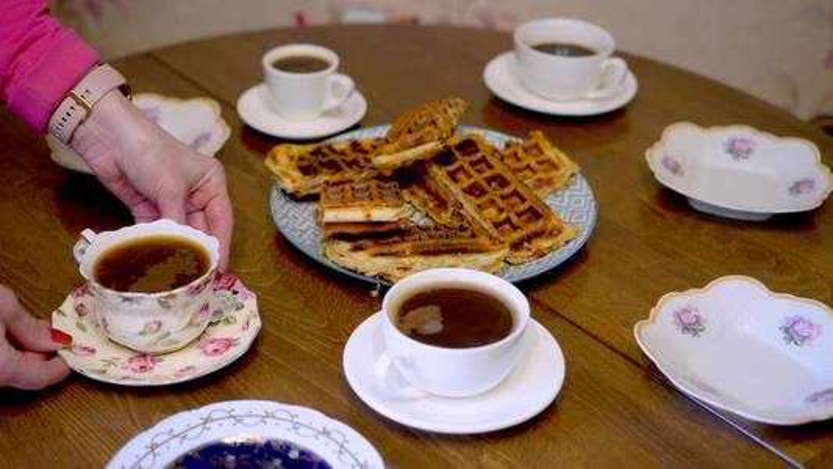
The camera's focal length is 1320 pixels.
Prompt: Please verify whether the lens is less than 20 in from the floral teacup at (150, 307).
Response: no

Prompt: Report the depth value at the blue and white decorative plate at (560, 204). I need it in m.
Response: About 1.095 m.

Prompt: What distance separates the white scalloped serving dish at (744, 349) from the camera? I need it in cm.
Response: The depth is 94.6 cm.

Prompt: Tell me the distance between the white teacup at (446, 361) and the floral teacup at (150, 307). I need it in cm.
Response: 19.7 cm or so.

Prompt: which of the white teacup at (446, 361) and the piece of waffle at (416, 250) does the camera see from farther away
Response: The piece of waffle is the more distant one.

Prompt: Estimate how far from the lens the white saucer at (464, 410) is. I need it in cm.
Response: Looks like 86.3 cm.

